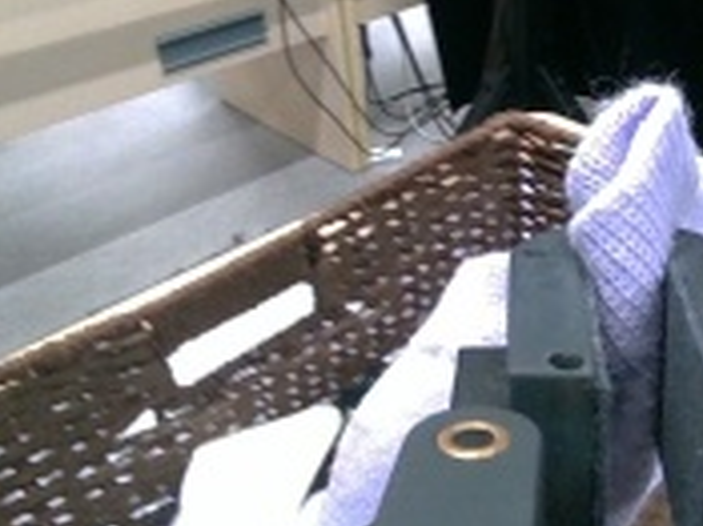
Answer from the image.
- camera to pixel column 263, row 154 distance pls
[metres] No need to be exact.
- Maybe 2.12 metres.
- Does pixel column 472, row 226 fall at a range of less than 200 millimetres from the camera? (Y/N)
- N
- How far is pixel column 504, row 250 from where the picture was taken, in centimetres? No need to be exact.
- 52 centimetres from the camera.
